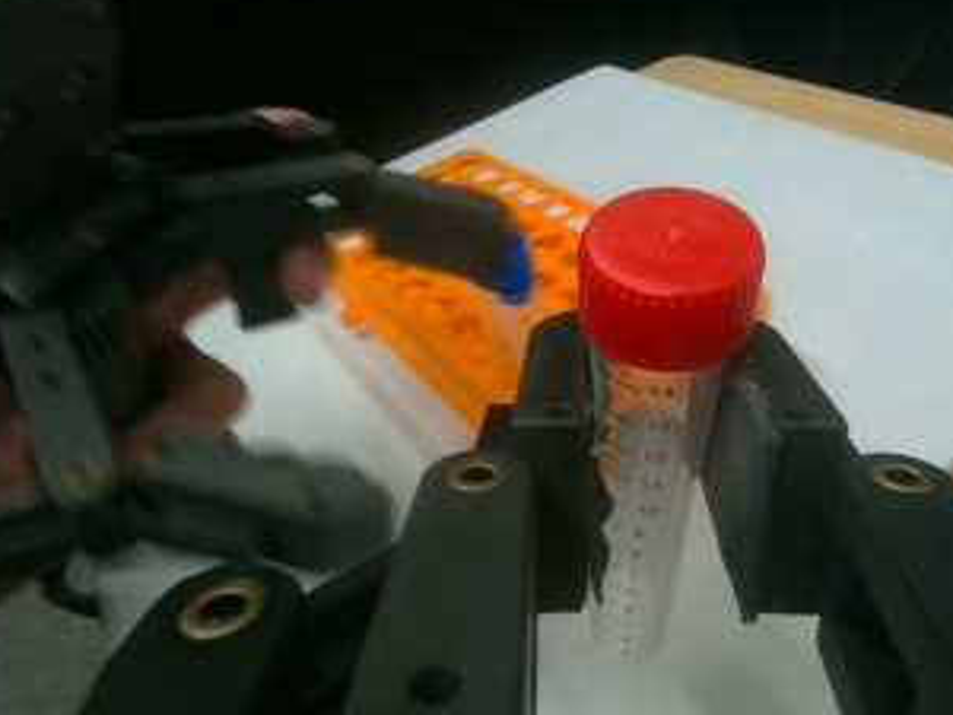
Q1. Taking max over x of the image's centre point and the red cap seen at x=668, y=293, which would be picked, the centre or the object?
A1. The object

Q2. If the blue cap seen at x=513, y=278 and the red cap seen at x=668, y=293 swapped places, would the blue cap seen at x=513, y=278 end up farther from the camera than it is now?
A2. No

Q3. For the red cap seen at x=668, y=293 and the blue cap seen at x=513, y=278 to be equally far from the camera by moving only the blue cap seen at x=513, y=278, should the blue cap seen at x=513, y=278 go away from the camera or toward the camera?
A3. Toward the camera

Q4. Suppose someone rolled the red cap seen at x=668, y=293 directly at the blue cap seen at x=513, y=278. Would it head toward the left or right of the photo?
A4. Left

